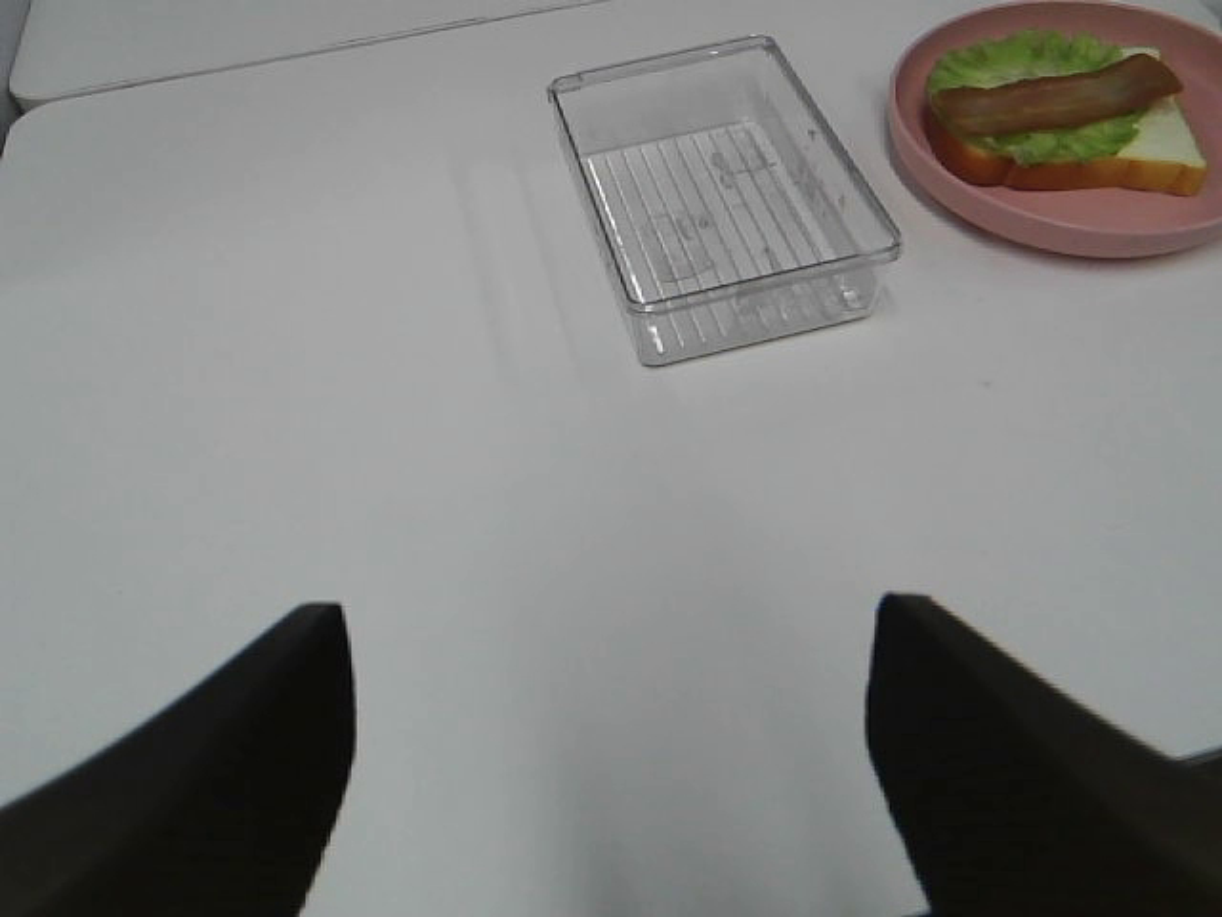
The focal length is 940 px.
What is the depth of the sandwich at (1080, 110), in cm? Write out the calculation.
Real size ≈ 13.6 cm
Endpoints: (926, 106), (1182, 113)
Size in the image = √((1182 - 926)² + (113 - 106)²) = 256 px
Distance = focal length × real size / size in the image = 940 × 13.6 / 256 = 49.9 cm
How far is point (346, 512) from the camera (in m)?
0.423
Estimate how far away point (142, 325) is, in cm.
50.4
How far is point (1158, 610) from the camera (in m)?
0.371
